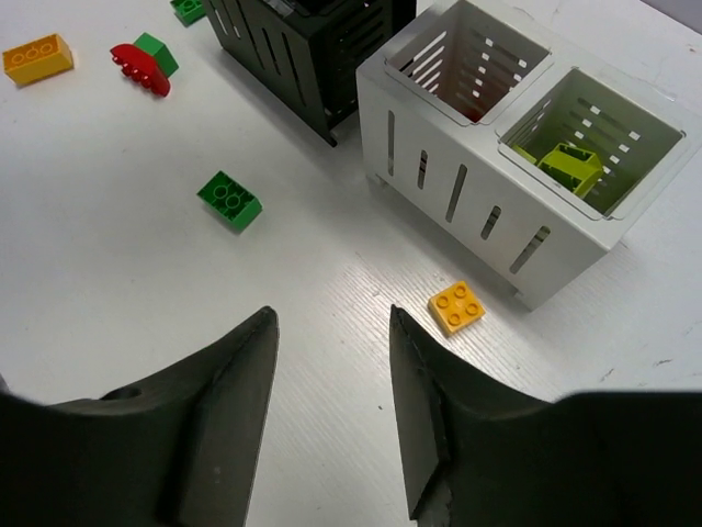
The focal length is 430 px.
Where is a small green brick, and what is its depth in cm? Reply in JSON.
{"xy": [223, 192], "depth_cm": 39.2}
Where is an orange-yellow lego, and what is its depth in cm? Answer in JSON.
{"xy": [45, 57], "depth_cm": 46.0}
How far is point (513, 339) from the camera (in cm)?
33.9
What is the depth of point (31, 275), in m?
0.40
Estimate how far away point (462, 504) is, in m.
0.07
